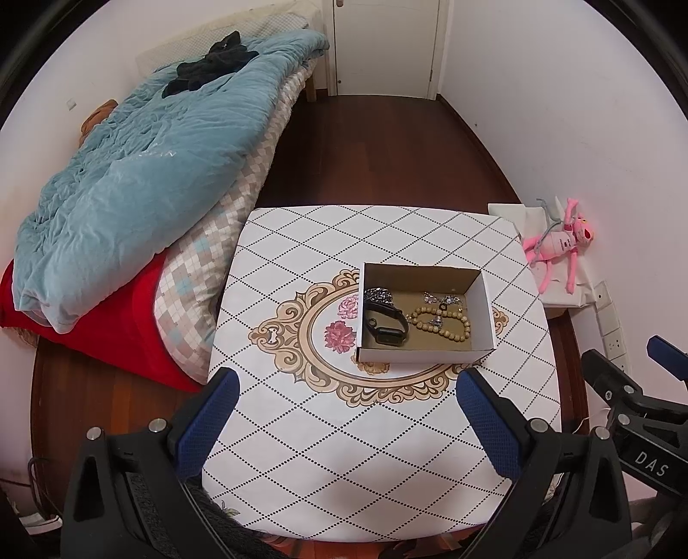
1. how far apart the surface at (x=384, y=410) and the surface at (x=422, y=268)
19.8 cm.
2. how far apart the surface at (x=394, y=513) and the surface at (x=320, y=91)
246.6 cm.
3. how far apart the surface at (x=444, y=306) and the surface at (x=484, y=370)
11.8 cm.
